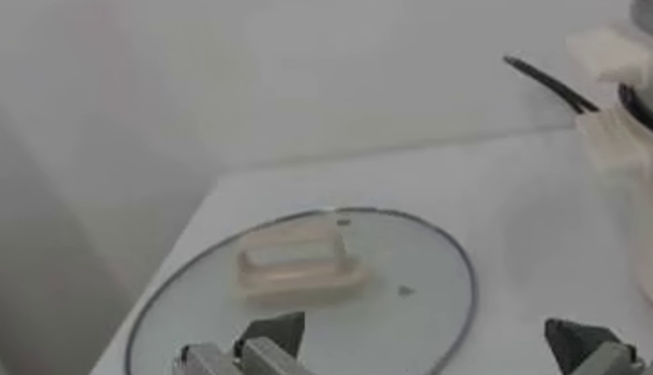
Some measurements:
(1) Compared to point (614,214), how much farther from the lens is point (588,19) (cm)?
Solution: Roughly 10.1 centimeters
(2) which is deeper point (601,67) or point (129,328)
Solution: Point (129,328)
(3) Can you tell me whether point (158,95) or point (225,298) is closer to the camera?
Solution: Point (225,298)
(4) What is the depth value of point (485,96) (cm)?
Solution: Roughly 66.5 centimeters
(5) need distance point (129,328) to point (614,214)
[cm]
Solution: Roughly 42.8 centimeters
